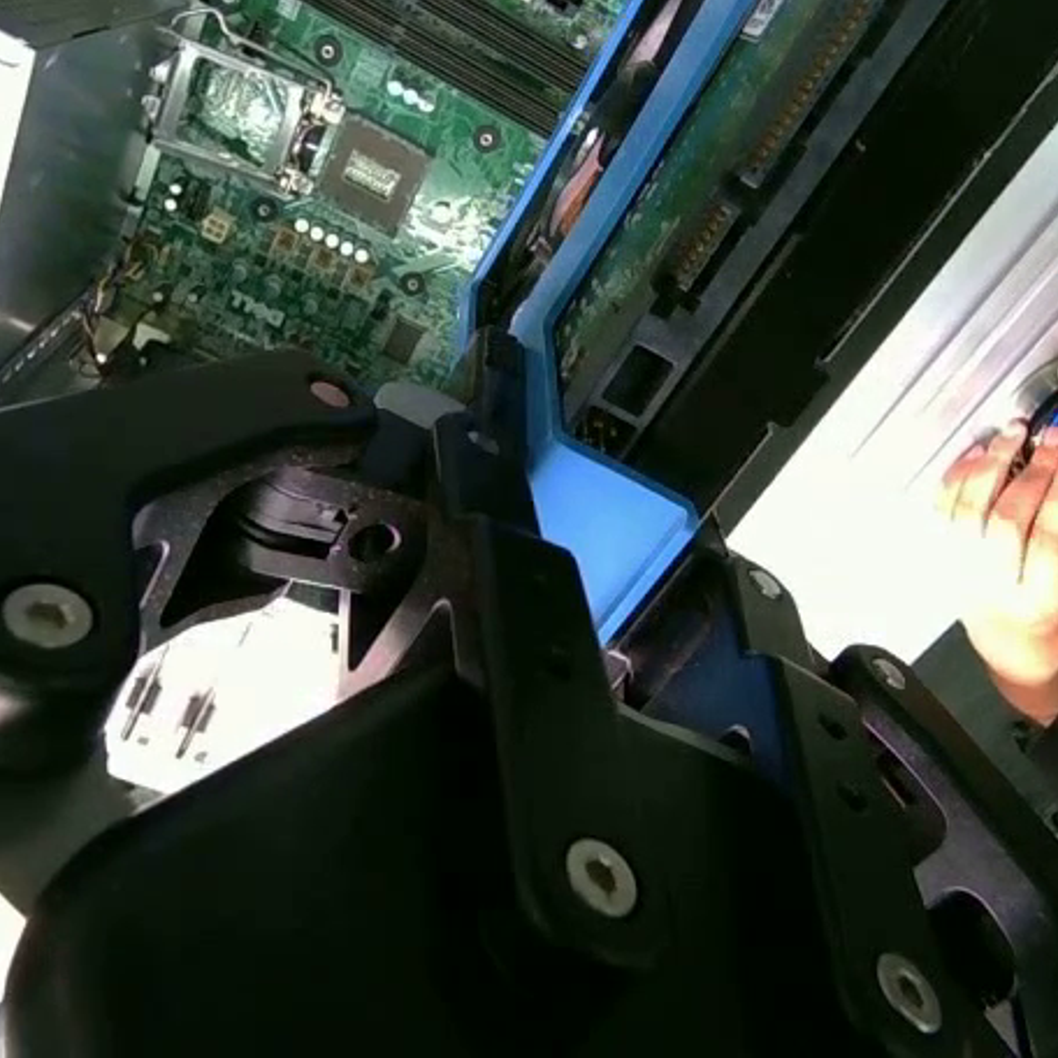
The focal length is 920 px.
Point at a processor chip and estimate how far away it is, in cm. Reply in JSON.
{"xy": [372, 170], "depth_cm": 40.7}
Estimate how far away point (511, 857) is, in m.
0.064
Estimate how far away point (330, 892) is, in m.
0.063
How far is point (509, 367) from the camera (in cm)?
15.0
